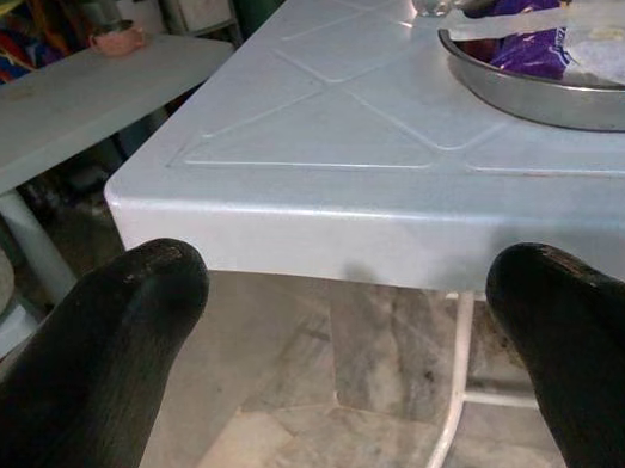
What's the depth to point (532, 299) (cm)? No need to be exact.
It's about 9 centimeters away.
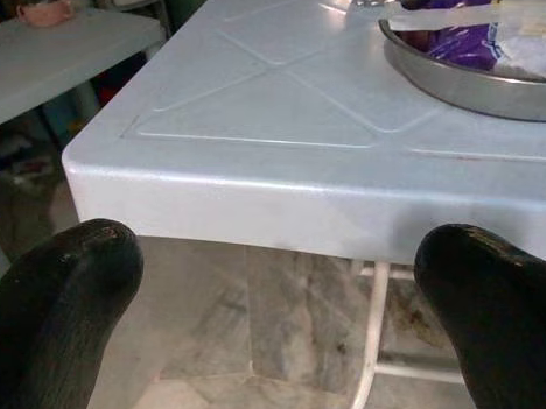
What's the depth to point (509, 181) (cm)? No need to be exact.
It's about 21 centimeters away.
